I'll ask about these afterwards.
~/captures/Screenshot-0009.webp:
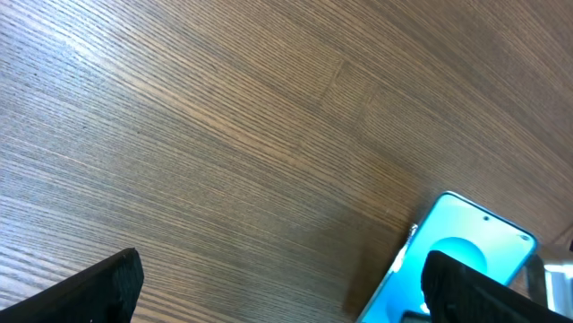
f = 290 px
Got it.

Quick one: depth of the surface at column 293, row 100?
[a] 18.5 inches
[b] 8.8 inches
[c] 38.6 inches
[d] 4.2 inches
[b] 8.8 inches
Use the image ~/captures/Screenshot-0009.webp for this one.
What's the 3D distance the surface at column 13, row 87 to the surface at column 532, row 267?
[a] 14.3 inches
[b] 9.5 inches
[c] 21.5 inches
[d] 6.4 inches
[a] 14.3 inches
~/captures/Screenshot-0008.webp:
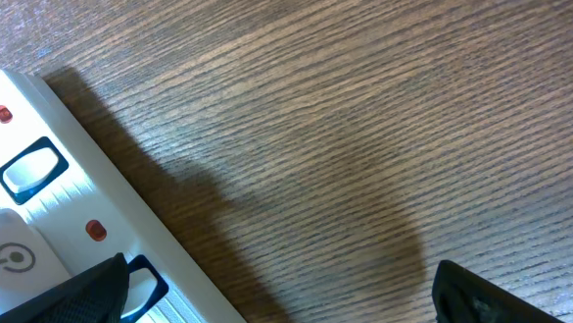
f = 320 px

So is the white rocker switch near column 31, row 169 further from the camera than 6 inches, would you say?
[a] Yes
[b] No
[b] No
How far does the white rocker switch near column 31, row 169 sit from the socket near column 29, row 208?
0.5 inches.
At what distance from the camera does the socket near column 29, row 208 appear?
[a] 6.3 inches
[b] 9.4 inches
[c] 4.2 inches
[c] 4.2 inches
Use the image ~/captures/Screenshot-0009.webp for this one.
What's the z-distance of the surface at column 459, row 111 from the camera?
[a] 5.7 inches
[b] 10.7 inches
[b] 10.7 inches
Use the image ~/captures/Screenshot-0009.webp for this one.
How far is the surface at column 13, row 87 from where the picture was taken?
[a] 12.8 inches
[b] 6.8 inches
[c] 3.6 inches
[b] 6.8 inches
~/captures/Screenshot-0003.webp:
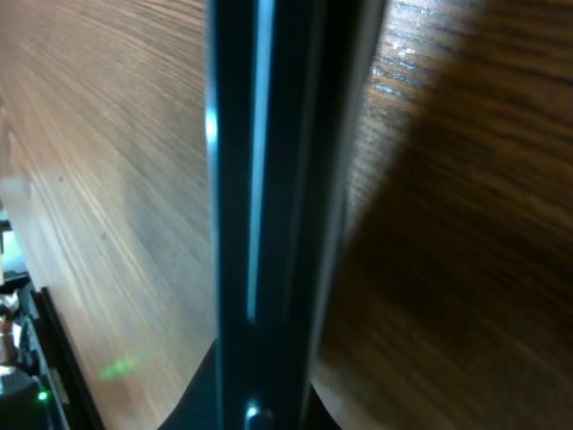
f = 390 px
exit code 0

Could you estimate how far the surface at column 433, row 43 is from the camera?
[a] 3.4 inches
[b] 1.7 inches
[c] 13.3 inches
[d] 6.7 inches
[a] 3.4 inches
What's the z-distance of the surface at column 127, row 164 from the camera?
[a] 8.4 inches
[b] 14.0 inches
[a] 8.4 inches
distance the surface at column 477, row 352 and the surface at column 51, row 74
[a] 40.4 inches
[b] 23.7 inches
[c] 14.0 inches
[c] 14.0 inches
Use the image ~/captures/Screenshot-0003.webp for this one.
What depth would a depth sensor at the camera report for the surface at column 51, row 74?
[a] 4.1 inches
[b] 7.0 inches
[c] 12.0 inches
[c] 12.0 inches
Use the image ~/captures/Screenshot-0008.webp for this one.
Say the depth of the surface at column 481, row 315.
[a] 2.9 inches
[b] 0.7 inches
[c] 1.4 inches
[a] 2.9 inches
